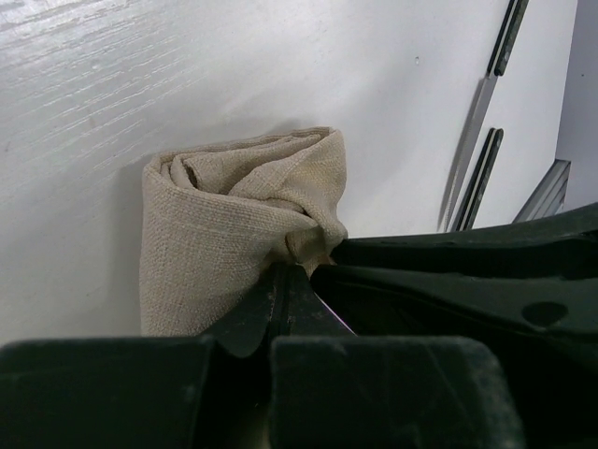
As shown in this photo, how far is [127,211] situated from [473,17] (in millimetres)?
234

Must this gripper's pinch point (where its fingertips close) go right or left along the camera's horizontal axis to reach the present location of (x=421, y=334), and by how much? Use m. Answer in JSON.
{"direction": "right", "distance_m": 0.043}

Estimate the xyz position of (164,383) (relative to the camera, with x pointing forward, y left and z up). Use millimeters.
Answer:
(31, 12, -13)

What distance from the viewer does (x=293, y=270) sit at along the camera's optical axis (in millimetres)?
129

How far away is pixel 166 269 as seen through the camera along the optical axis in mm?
102

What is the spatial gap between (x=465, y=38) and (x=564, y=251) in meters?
0.182

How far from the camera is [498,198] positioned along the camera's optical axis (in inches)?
14.02

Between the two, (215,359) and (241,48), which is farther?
(241,48)

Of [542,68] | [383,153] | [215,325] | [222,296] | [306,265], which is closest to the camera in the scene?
[215,325]

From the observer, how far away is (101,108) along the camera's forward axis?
0.329ft

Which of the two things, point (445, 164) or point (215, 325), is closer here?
point (215, 325)

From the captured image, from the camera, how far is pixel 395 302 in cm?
11.4

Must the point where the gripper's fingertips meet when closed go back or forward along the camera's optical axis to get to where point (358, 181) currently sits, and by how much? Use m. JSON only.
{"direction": "forward", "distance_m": 0.041}

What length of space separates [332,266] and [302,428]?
0.104m

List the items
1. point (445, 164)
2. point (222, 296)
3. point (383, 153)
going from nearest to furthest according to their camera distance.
point (222, 296)
point (383, 153)
point (445, 164)

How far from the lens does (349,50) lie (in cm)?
16.0

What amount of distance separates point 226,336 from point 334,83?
123 millimetres

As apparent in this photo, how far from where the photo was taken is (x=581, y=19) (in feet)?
1.227

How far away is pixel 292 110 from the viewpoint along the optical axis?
14.7 cm

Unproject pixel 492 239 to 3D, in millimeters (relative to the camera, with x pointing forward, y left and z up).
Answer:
(112, -59, -3)

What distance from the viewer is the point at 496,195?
0.348m

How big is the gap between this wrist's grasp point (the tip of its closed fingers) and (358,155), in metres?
0.073

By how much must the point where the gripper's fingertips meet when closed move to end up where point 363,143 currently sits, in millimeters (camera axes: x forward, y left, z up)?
(35, -37, 60)

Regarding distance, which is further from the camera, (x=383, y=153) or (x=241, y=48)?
(x=383, y=153)

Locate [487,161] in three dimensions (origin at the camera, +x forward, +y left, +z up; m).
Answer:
(0.291, -0.149, 0.055)

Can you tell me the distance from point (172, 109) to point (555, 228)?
0.120m

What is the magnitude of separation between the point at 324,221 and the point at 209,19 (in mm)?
74
